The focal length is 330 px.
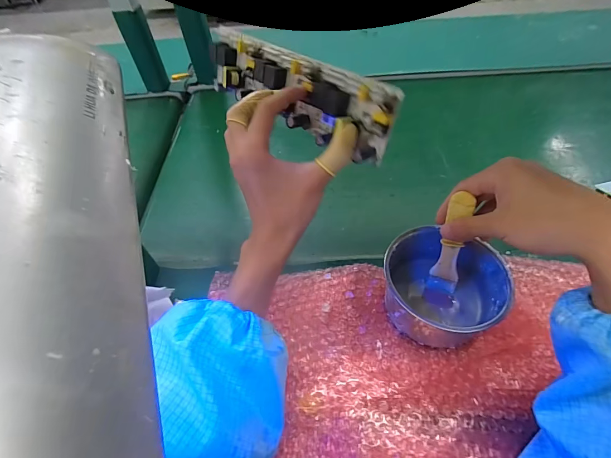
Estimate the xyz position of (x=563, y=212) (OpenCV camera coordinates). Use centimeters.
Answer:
(17.5, -1.1, 22.2)

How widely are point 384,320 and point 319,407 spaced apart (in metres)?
0.116

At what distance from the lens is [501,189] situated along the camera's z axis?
0.266 meters

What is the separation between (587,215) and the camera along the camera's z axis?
0.211 metres

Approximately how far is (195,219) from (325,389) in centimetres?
33.7

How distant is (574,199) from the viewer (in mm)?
219

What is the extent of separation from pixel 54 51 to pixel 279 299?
0.286 m

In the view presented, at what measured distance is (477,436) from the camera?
291mm

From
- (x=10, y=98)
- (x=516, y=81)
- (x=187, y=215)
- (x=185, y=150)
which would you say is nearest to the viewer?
(x=10, y=98)

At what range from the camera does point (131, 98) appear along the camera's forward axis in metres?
0.734

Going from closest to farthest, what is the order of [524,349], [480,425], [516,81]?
[480,425], [524,349], [516,81]

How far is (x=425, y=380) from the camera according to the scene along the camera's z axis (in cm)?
32.4

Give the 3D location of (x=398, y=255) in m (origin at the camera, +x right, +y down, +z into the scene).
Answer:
(0.110, 0.031, 0.385)

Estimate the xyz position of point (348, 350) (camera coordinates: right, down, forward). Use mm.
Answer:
(44, 124, 335)

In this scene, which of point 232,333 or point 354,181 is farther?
point 354,181

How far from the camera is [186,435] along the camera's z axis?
0.219 m

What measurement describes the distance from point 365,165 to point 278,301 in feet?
0.960

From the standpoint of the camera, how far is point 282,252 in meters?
0.283

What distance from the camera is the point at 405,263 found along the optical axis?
0.381 meters

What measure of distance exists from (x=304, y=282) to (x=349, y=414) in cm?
14.4

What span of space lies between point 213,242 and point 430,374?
13.31 inches

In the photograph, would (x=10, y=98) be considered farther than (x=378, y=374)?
No

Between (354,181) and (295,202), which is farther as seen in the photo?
(354,181)
